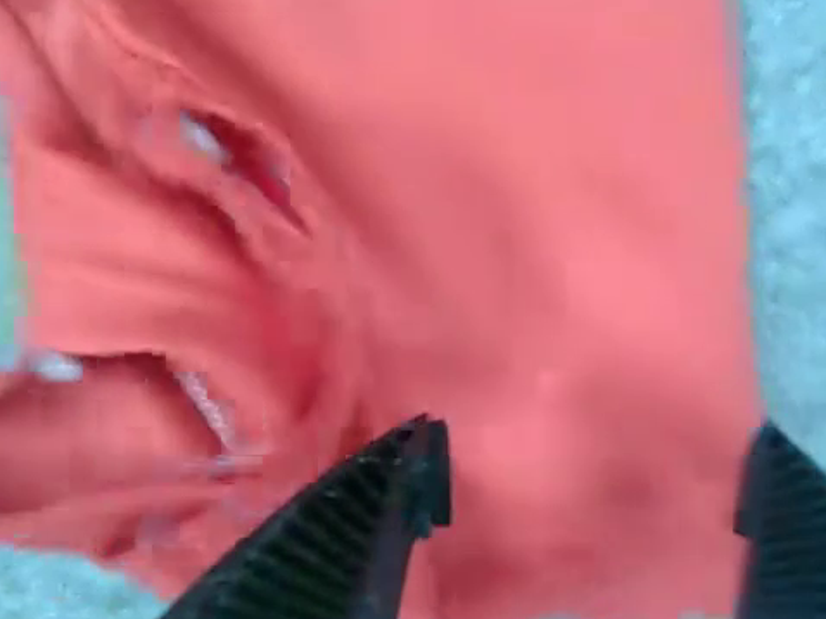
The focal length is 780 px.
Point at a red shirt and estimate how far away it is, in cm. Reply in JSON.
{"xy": [477, 191], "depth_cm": 16.8}
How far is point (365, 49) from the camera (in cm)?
15.6
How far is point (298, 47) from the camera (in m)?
0.155
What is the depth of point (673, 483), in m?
0.197
